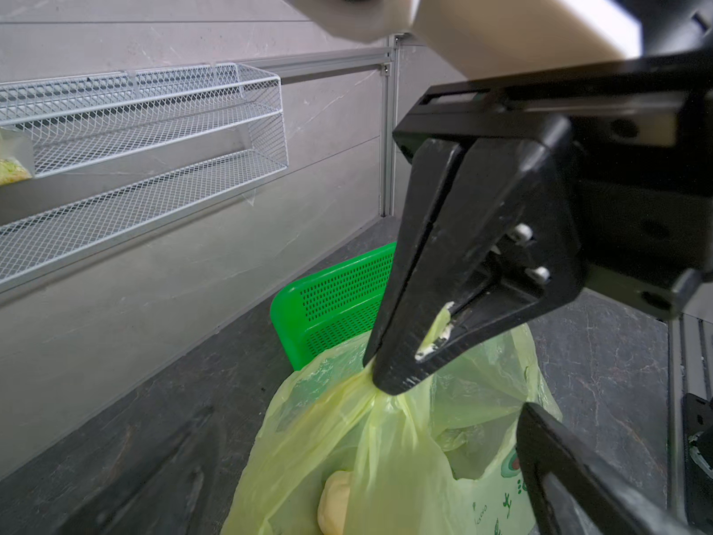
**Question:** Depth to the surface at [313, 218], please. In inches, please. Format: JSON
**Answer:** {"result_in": 30.5}

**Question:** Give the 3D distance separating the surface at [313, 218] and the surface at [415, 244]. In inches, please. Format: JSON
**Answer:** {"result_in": 27.6}

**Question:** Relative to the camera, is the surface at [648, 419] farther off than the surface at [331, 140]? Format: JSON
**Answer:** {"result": false}

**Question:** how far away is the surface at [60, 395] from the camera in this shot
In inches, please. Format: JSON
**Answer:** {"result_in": 18.7}

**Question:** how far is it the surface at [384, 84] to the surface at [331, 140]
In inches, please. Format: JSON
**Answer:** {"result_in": 9.2}

